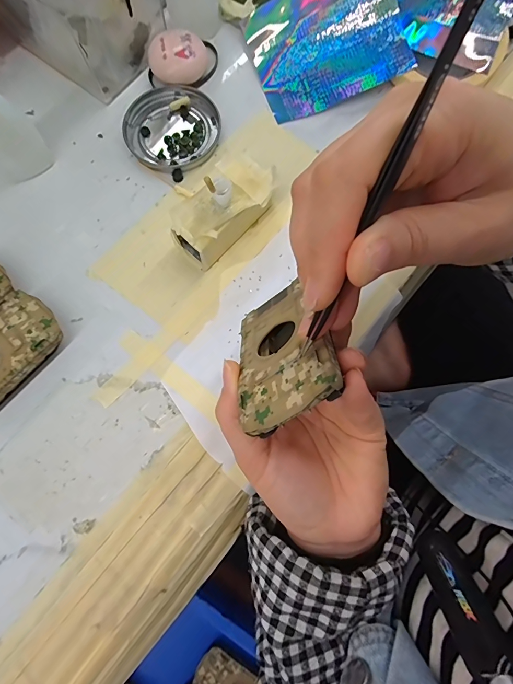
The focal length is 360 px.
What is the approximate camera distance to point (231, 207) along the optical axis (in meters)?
0.258

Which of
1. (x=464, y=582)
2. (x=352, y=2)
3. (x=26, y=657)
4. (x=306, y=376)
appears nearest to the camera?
(x=306, y=376)

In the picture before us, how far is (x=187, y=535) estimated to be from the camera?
234 mm

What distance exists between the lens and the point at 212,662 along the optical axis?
0.414 m

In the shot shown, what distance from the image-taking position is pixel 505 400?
264 mm

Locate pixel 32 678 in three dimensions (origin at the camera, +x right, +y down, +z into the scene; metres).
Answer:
(-0.134, 0.201, 0.217)

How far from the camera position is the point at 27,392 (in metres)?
0.262

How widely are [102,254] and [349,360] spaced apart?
22.0cm

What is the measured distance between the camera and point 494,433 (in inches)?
9.73

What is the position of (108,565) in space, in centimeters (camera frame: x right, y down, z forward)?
(-9.4, 14.2, 23.0)

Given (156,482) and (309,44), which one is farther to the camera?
(309,44)

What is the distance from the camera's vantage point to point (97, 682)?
22.6 centimetres

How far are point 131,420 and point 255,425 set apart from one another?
0.137 metres

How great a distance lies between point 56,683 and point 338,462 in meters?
0.217

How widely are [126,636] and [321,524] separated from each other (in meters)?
0.150

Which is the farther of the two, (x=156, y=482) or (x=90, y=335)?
(x=90, y=335)

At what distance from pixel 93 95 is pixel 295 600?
40.9 centimetres

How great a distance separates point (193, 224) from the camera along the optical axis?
25.0 cm

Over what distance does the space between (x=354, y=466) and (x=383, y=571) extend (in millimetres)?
52

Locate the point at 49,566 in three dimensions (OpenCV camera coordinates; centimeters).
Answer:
(-13.7, 14.8, 23.9)

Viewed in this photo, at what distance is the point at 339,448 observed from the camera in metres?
0.208

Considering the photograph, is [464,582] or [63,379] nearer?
[464,582]

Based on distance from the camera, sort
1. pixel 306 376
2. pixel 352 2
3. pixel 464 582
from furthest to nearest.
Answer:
pixel 352 2 → pixel 464 582 → pixel 306 376
